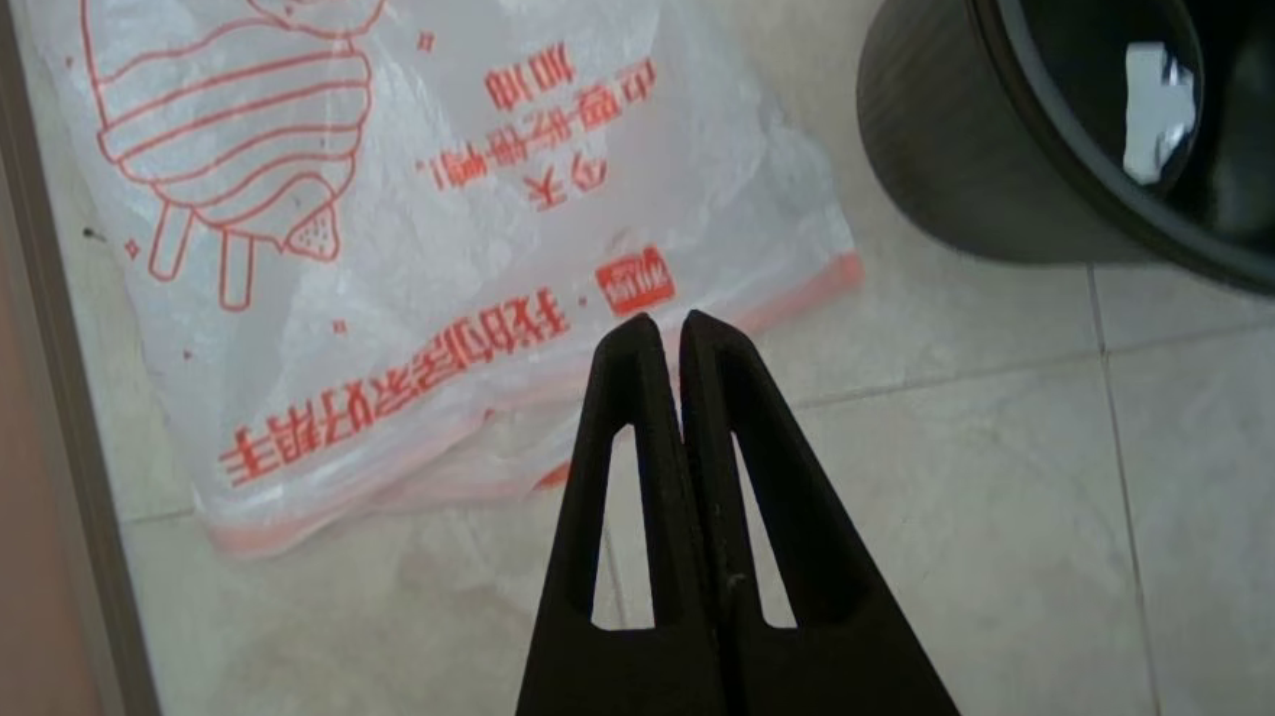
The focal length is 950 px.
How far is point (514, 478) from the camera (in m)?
0.561
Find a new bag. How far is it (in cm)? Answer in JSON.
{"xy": [385, 188], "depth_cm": 52.1}
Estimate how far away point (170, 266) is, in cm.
47.4
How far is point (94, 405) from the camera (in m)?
0.578
